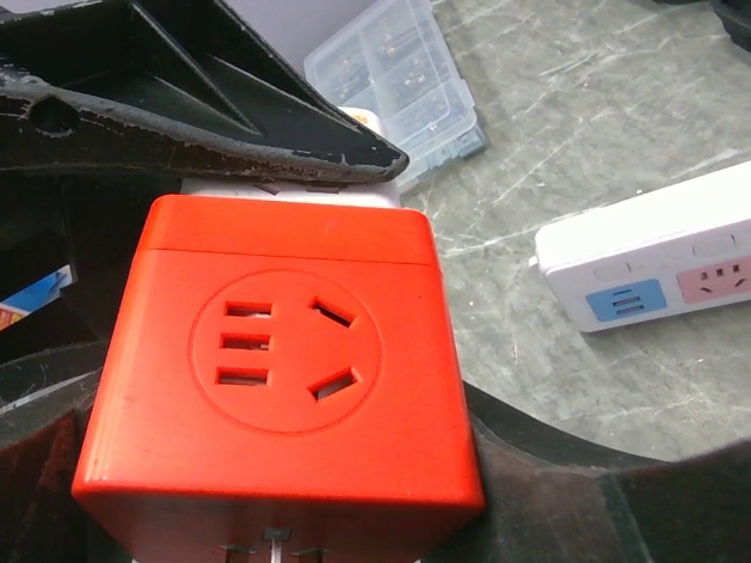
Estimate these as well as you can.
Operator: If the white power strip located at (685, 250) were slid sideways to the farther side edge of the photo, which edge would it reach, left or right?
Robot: left
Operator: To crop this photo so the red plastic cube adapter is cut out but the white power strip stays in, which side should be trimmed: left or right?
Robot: left
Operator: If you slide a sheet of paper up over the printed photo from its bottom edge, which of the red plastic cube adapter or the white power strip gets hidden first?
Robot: the red plastic cube adapter
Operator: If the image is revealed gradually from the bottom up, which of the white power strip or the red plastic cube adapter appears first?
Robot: the red plastic cube adapter
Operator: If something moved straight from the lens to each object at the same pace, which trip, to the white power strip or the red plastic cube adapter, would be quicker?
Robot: the red plastic cube adapter
